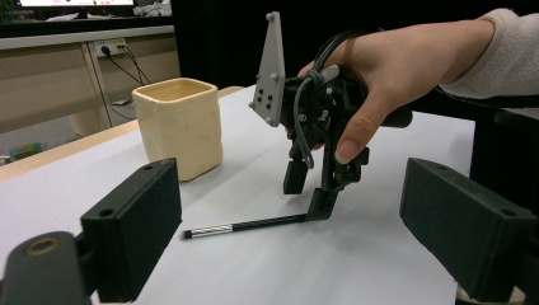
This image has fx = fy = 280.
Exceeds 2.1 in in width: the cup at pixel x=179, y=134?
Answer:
yes
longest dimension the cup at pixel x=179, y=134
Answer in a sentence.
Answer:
Measured end to end, the cup at pixel x=179, y=134 is approximately 5.5 in.
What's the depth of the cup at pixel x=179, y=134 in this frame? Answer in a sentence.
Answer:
Seen from the camera, the cup at pixel x=179, y=134 lies at a depth of 12.4 in.
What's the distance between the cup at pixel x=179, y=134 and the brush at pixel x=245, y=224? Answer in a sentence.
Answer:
Between the cup at pixel x=179, y=134 and the brush at pixel x=245, y=224, the distance is 5.0 in.
